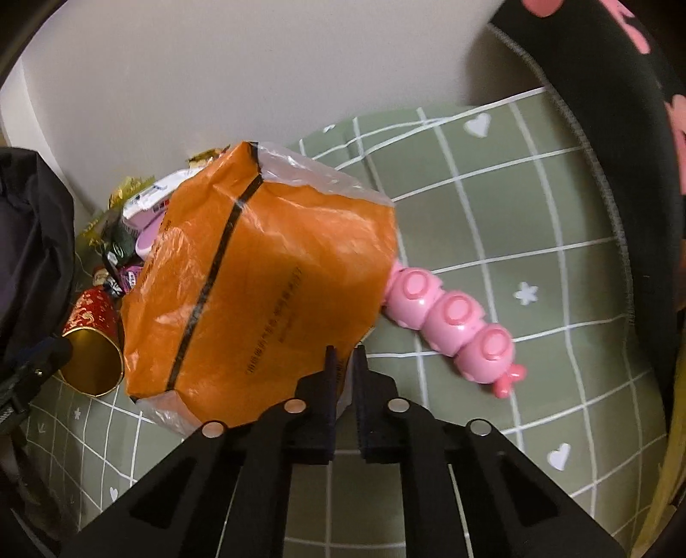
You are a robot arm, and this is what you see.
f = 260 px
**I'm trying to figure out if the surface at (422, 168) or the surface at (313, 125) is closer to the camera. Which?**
The surface at (422, 168)

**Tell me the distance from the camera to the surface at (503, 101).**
9.2 cm

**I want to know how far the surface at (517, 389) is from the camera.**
9.9 cm

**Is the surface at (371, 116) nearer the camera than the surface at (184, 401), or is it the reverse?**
The surface at (184, 401)

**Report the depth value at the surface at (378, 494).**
8.6 cm

